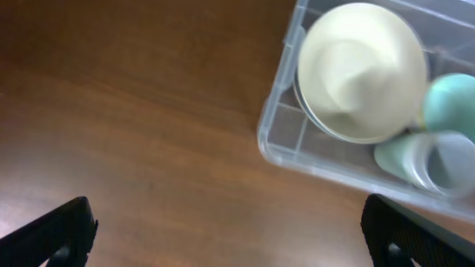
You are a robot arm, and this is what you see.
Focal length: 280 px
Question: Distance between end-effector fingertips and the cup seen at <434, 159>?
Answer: 392 millimeters.

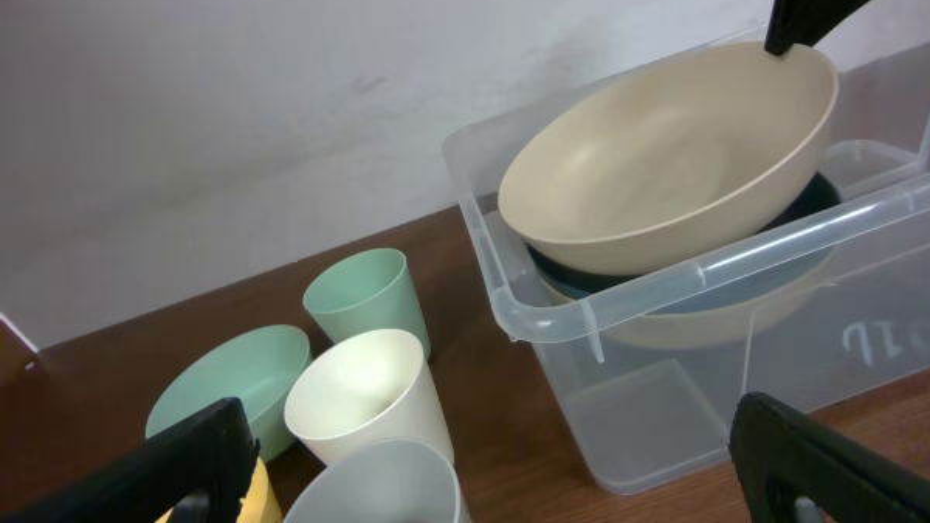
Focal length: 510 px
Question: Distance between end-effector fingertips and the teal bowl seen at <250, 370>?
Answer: 385 millimeters.

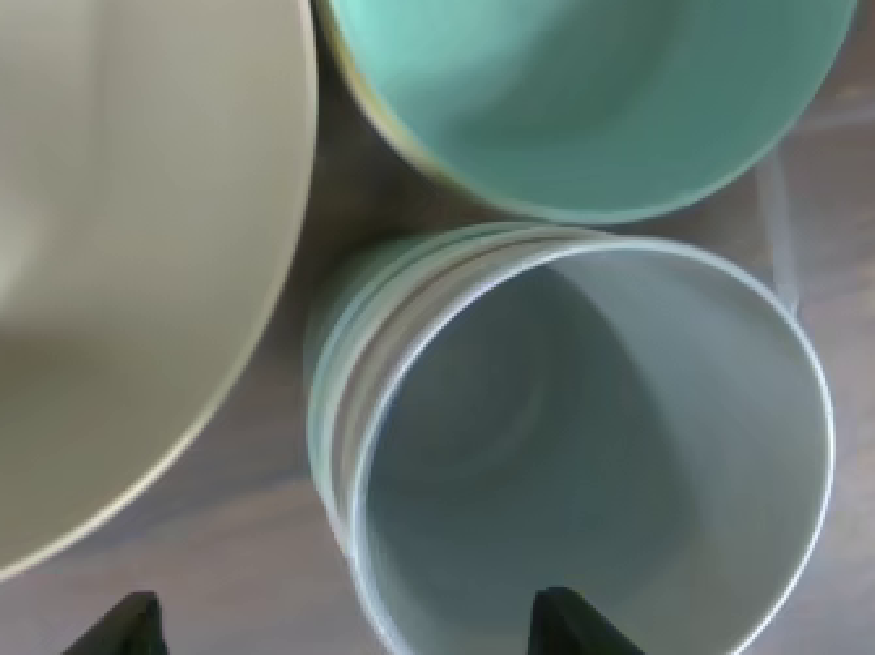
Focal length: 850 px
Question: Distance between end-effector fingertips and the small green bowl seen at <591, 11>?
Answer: 183 millimeters.

